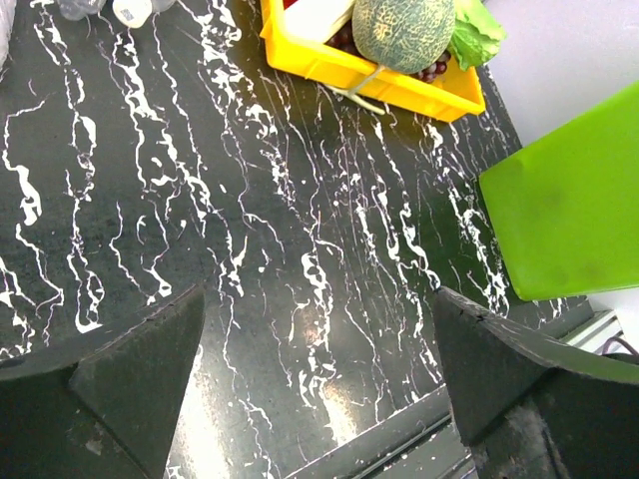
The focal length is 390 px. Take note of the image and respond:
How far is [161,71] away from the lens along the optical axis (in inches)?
16.38

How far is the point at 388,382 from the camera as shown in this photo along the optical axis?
44.7 cm

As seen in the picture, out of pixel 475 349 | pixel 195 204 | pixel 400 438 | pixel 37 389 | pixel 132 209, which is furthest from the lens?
pixel 400 438

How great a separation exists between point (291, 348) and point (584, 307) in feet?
2.074

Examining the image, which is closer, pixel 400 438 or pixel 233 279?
pixel 233 279

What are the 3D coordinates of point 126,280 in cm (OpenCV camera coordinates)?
(-17.0, 3.3, 33.8)

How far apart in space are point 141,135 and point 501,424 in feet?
1.300

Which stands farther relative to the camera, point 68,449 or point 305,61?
point 305,61

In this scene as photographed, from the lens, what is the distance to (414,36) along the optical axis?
1.402 ft

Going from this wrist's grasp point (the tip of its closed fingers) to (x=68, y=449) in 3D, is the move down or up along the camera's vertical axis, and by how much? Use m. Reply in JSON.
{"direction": "down", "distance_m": 0.019}

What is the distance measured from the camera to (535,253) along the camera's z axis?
593mm

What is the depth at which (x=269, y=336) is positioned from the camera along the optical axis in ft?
1.281

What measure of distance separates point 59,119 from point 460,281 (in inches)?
20.36

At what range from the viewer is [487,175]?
25.59 inches

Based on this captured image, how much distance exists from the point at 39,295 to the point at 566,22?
3.118ft

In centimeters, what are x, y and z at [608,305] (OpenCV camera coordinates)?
(58.1, 12.7, 77.7)

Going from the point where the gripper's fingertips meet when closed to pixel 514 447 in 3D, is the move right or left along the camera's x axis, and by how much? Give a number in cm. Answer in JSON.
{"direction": "right", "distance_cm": 4.5}

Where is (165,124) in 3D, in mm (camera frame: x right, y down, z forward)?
(-161, -123, 401)

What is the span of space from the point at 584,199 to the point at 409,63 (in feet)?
1.020

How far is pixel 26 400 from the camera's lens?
0.198 ft

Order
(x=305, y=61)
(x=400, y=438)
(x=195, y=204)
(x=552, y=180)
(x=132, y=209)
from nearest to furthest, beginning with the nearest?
(x=132, y=209)
(x=195, y=204)
(x=400, y=438)
(x=305, y=61)
(x=552, y=180)

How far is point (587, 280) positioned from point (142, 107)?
609 mm

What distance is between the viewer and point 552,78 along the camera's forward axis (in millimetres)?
778

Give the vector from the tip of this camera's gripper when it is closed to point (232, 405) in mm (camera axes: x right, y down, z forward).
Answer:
(-79, 129, 203)

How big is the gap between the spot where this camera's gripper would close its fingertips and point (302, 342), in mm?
271

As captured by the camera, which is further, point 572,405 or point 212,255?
point 212,255

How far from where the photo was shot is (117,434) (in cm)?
8.7
